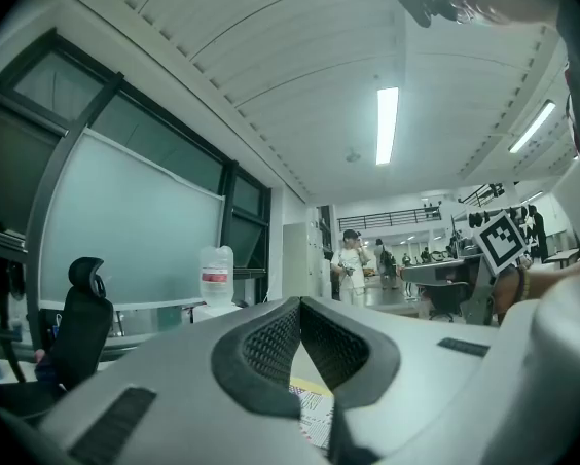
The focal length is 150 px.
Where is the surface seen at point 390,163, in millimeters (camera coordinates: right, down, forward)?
(1750, -1203, 2281)

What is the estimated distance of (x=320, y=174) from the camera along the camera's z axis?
2780 mm

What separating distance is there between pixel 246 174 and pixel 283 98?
1233 mm

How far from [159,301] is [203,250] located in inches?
25.95

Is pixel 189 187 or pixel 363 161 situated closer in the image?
pixel 189 187

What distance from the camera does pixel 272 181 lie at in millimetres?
2545

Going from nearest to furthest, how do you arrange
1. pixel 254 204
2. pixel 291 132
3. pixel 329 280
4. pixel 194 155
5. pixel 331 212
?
1. pixel 194 155
2. pixel 291 132
3. pixel 254 204
4. pixel 329 280
5. pixel 331 212

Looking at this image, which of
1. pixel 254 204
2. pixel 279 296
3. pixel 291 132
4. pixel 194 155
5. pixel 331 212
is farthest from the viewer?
pixel 331 212

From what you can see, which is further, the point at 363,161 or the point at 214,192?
the point at 363,161

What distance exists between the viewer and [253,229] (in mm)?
2426

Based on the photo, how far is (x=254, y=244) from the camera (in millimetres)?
2504

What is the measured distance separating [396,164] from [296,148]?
5.883ft

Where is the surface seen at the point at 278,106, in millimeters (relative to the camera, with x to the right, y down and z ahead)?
(-141, -1406, 1439)

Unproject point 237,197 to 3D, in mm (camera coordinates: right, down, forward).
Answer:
(-787, -522, 2211)

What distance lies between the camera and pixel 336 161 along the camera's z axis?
2366mm

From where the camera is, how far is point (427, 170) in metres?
2.297

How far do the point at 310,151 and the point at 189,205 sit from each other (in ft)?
5.933

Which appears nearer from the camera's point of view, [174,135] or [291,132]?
[174,135]

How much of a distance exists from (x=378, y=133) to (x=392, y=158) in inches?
45.72

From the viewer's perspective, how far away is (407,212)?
6.760m

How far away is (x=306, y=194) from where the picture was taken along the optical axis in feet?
11.664

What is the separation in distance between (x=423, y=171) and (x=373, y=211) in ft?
17.611

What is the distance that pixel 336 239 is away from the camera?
7.563 m
